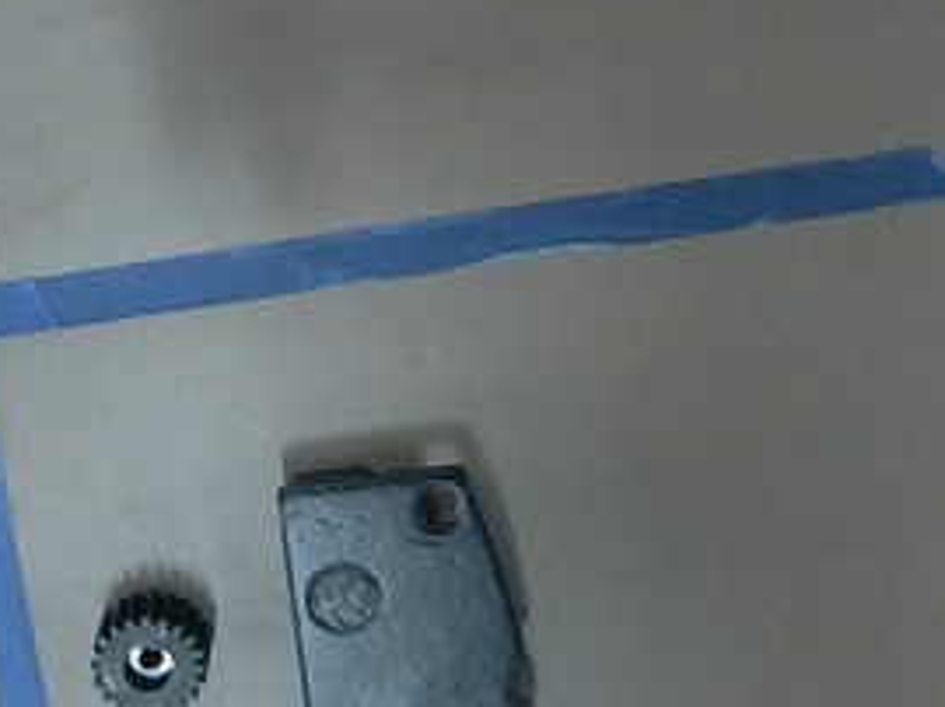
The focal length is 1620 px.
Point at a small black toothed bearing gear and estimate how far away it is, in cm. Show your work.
Location: (155, 635)
Endpoints: (96, 651), (208, 651)
Apparent size = 208 − 96 = 112 px
Physical size ≈ 2.0 cm
Depth = focal length × physical size / apparent size = 1620 × 2.0 / 112 = 28.9 cm
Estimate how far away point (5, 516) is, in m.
0.30
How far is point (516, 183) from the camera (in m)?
0.28
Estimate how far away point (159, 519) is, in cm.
29.8
